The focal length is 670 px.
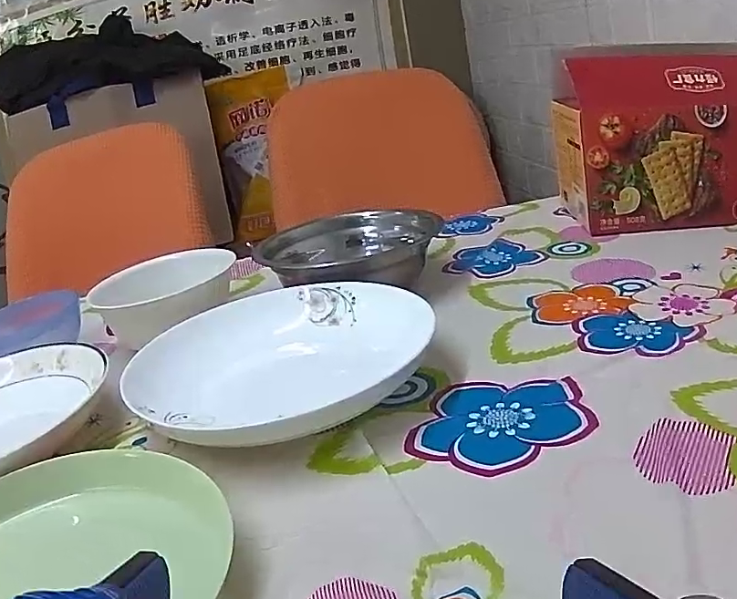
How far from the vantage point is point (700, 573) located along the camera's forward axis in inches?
7.98

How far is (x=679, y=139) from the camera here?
52.9cm

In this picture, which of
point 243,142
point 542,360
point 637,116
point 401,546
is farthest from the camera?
point 243,142

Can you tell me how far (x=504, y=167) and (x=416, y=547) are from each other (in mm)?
1298

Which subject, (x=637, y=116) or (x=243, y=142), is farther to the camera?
(x=243, y=142)

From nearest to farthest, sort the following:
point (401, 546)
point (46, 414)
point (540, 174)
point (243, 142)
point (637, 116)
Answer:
point (401, 546) → point (46, 414) → point (637, 116) → point (540, 174) → point (243, 142)

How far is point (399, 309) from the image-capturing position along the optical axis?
1.339 feet

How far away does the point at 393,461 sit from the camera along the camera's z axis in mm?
303

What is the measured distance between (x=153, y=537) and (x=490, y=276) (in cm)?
32.2

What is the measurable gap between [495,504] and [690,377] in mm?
140

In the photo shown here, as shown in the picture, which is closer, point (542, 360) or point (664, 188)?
point (542, 360)

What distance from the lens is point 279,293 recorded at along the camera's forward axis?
458 millimetres

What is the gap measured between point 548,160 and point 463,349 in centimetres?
89.9

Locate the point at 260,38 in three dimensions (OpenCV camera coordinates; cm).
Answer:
(-23.9, -59.2, 144.5)

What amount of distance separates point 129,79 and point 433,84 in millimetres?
595

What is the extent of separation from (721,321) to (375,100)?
0.83 meters

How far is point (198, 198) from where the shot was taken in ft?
3.38

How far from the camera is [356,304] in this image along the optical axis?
1.441ft

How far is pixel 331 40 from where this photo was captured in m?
1.47

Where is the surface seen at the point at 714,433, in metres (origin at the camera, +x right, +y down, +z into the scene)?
(0.157, 0.057, 0.277)

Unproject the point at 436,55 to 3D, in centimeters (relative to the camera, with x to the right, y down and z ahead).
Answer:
(15.5, -57.4, 151.7)

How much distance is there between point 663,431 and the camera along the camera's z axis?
0.29m
